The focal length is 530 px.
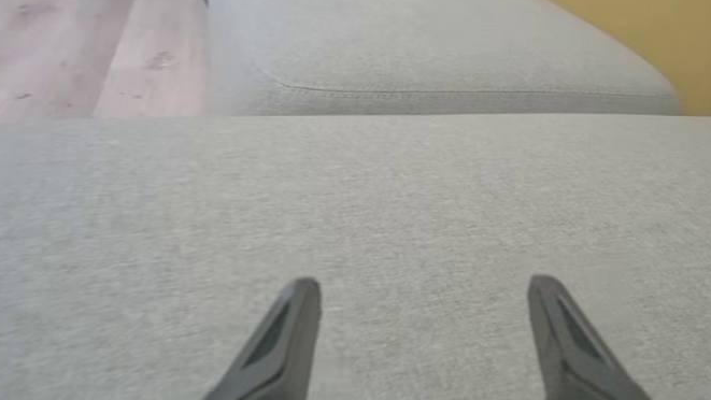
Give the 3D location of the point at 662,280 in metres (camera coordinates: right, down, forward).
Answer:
(0.138, 0.035, 0.219)

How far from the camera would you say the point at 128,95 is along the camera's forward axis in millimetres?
1272

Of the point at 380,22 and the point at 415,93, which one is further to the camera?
the point at 380,22

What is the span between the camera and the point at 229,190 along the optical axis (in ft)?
0.863

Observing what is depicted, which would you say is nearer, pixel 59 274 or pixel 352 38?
pixel 59 274

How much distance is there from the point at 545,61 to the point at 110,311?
1.795ft

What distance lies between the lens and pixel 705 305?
0.676 feet

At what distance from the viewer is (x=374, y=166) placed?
294mm

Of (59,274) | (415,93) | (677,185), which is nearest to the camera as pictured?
(59,274)

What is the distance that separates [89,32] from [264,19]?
46.17 inches

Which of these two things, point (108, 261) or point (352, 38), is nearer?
point (108, 261)

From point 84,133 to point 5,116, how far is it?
38.86 inches

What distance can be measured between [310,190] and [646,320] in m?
0.165

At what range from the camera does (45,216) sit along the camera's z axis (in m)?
0.240

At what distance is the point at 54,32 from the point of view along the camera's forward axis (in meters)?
1.576

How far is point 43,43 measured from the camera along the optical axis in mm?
1511

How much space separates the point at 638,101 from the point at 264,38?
439 mm

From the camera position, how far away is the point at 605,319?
0.196 metres

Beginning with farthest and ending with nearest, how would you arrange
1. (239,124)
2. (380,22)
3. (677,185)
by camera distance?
(380,22)
(239,124)
(677,185)

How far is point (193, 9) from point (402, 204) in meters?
1.837

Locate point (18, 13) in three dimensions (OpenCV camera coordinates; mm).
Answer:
(-985, -546, 1699)

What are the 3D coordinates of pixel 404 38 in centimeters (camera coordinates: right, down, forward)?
(5.6, -17.8, 59.4)

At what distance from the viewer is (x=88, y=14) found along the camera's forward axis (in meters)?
1.734
